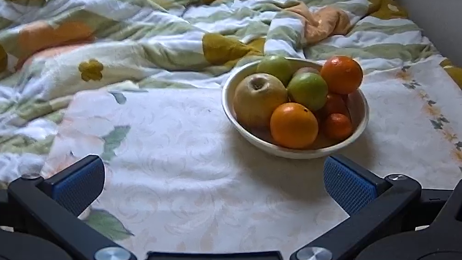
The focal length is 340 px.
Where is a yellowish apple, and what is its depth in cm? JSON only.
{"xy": [259, 98], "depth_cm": 40.9}
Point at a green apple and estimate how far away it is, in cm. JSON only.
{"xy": [307, 90], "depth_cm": 40.7}
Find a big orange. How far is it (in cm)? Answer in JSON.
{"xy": [293, 124], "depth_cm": 37.1}
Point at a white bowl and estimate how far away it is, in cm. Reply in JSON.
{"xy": [359, 129], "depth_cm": 39.2}
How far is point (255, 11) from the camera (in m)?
1.141
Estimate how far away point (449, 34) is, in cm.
104.9
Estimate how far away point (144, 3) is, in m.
1.074
